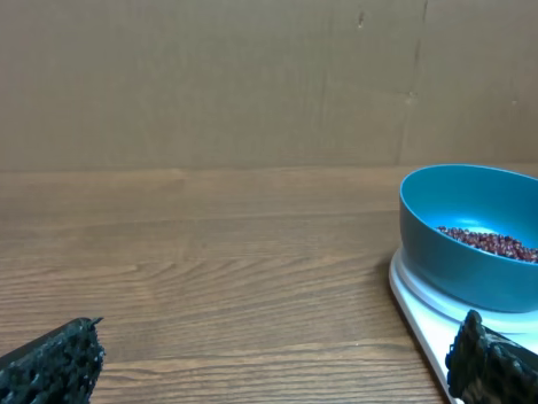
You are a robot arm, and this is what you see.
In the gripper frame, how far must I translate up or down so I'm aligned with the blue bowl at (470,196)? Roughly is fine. You'd move 0.09 m down.
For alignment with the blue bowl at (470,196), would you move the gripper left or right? Right, as far as I can tell.
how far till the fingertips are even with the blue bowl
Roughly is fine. Looks like 0.29 m.
